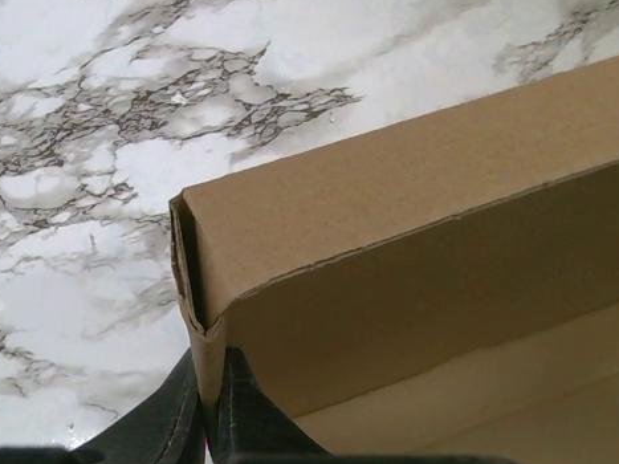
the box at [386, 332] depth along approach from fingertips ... 2.8 cm
